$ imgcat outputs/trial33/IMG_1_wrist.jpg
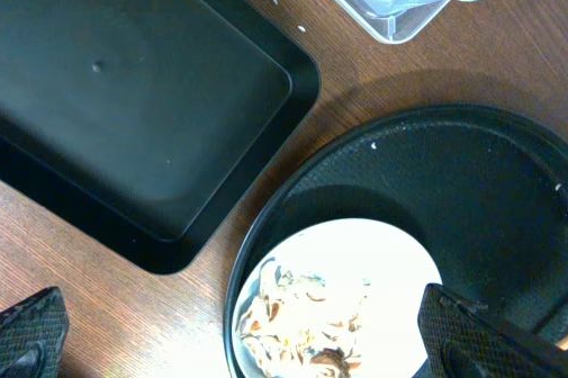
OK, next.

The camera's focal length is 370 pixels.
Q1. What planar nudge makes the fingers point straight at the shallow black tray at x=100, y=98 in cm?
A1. 10.8 centimetres left / 0.6 centimetres up.

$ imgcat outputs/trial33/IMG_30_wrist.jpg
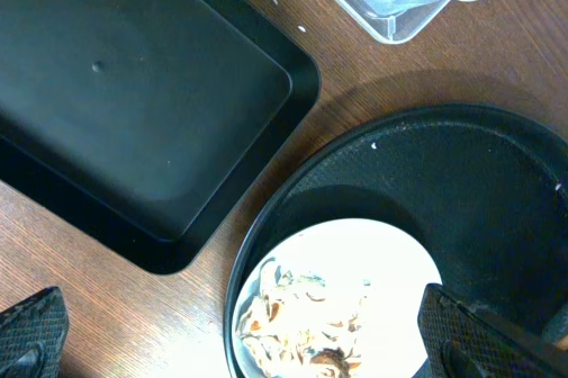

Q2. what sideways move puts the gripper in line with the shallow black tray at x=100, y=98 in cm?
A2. 10.8 centimetres left.

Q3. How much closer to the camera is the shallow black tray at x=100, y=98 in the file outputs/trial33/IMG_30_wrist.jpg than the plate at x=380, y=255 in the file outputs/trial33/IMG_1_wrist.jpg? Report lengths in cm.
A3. 4.7 centimetres.

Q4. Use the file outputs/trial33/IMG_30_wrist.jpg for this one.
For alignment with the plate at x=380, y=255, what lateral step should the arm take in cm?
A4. 11.6 centimetres right.

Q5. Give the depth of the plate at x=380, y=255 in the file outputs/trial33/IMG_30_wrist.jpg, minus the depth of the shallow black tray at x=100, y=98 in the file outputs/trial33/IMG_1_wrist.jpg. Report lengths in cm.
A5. 4.7 centimetres.

